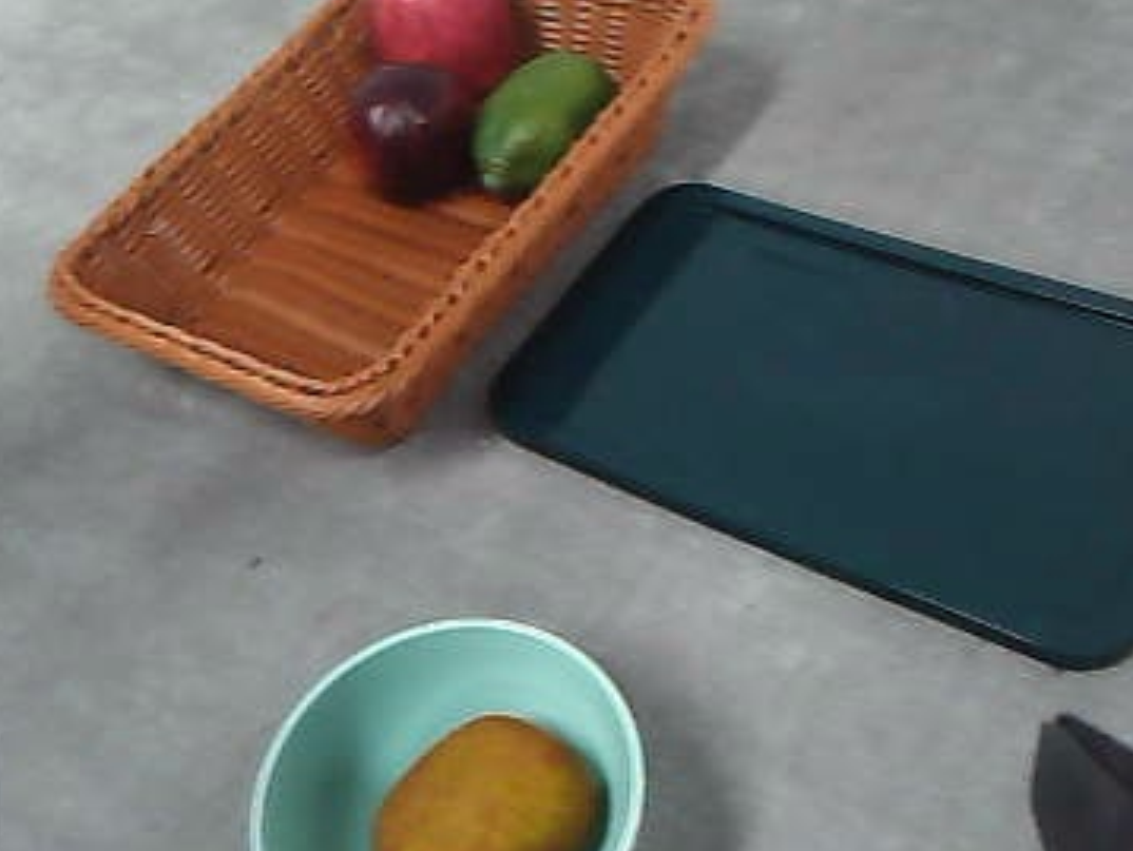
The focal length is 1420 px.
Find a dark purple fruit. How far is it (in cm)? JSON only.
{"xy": [413, 121], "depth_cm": 63.6}
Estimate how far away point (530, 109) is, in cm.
62.6
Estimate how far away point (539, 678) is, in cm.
46.3
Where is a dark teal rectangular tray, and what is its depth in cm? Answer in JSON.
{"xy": [881, 412], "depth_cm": 55.2}
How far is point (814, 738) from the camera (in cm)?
47.5
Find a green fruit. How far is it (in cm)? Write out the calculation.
Location: (545, 121)
Opposite edges: (477, 175), (591, 61)
Size in the image = √((591 - 477)² + (175 - 61)²) = 161 px
Physical size ≈ 7.2 cm
Depth = focal length · physical size / size in the image = 1420 · 7.2 / 161 = 63.5 cm
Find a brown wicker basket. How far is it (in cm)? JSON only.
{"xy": [267, 251], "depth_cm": 67.9}
